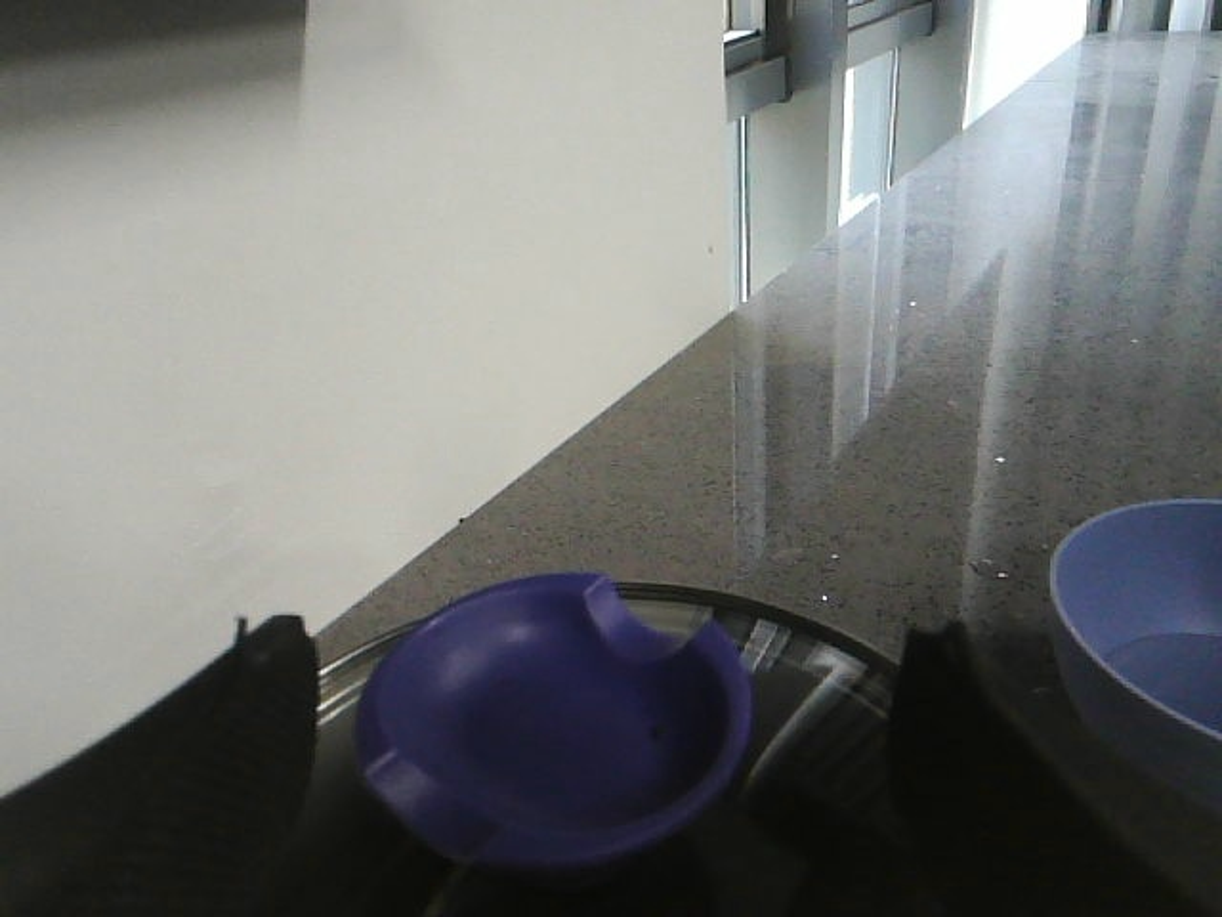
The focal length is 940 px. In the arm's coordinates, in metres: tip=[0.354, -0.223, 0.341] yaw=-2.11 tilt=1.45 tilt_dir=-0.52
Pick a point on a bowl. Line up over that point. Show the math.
Bowl: pixel (541, 734)
Where the gripper would land: (634, 840)
Gap right in the picture: about -0.014 m
Gap up in the picture: about 0.022 m
Picture right, in the arm's axes = (cos(yaw), sin(yaw)) = (cos(-2.11), sin(-2.11)) = (-0.513, -0.858)
Picture up, in the arm's axes = (-sin(yaw), cos(yaw)) = (0.858, -0.513)
Move = gap right * picture right + gap up * picture up = -0.014 * (-0.513, -0.858) + 0.022 * (0.858, -0.513) = (0.026, 0.001) m
Target = tip + move = (0.354, -0.223) + (0.026, 0.001) = (0.380, -0.222) m
Distance to move = sqrt(0.026^2 + 0.001^2) = 0.026 m
Already lined up (within 0.02 m)? 0.026 >= 0.02, so no
